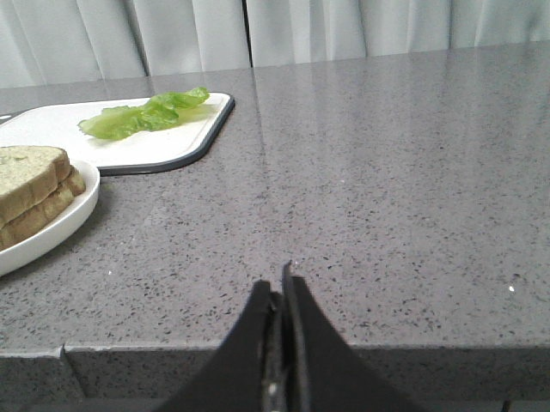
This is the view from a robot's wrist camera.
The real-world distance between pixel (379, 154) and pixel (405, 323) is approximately 7.9 inches.
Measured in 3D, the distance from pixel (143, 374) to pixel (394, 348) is 4.8 inches.
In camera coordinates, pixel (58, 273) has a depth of 10.5 inches.
